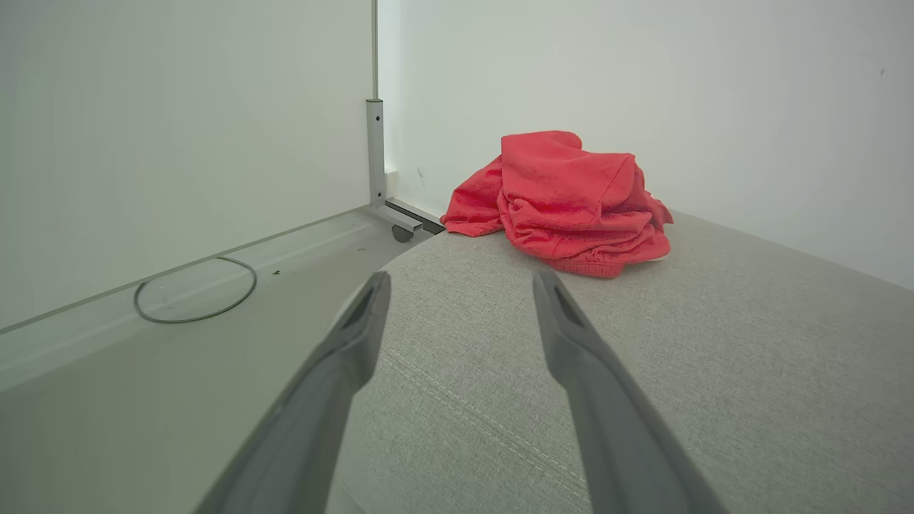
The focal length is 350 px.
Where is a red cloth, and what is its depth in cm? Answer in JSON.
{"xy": [557, 193], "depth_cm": 33.5}
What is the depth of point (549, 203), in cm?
33.9
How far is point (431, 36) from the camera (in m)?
0.876
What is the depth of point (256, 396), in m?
0.576
